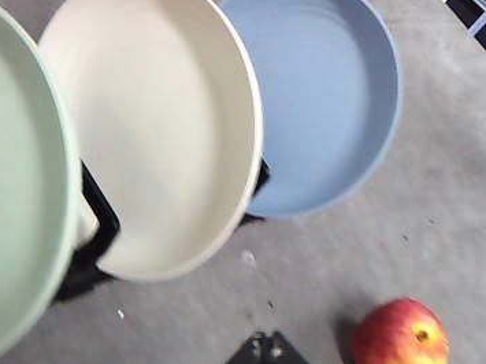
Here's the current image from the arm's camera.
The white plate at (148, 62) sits 32 centimeters from the gripper's fingertips.
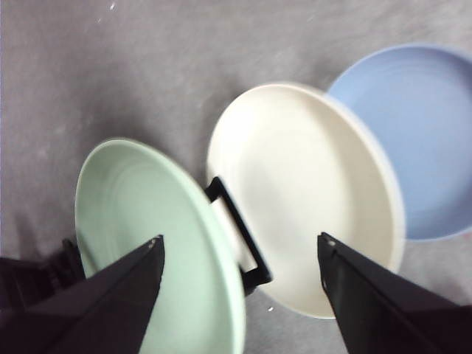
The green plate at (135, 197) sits 17 centimeters from the gripper's fingertips.
